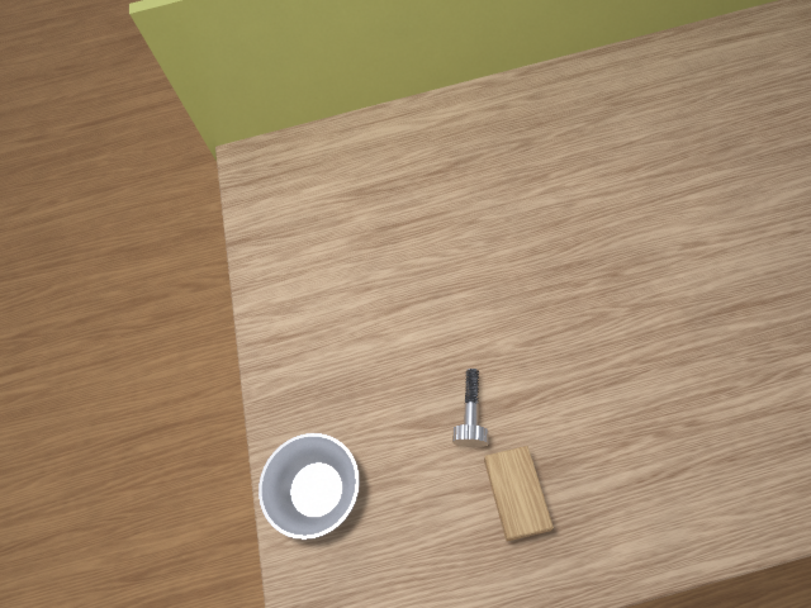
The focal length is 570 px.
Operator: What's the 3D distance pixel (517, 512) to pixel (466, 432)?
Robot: Around 92 mm.
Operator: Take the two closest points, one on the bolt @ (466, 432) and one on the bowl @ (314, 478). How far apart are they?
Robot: Around 105 mm.
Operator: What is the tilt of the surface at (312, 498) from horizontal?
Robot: Around 0 deg.
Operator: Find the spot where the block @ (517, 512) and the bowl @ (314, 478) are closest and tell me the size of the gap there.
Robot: Around 133 mm.
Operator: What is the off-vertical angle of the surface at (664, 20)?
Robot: Around 0 deg.
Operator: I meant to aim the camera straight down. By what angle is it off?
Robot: Around 28 deg.
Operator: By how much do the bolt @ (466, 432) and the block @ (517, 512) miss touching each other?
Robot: Around 13 mm.
